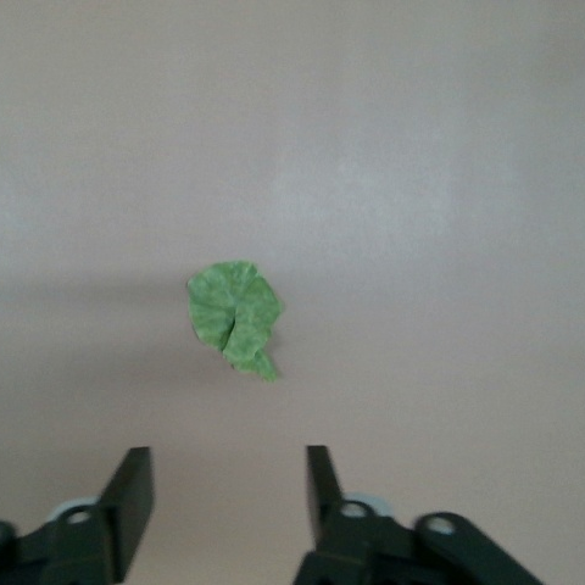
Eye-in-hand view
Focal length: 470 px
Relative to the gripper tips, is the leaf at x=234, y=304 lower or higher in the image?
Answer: higher
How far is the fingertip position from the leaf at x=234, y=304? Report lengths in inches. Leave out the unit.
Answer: 15.0
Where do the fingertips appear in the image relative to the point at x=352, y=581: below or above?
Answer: above
